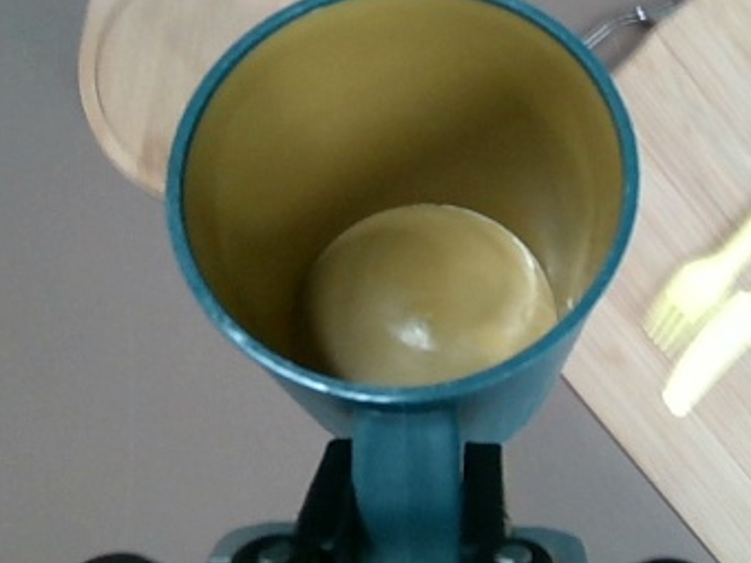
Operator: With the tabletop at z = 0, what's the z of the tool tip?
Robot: I'd estimate 29.9cm.
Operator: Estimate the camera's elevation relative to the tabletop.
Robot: It's 46.3cm up.
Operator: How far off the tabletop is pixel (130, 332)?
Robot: It's 0.0cm up.
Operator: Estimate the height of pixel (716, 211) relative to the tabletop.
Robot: Its height is 1.5cm.
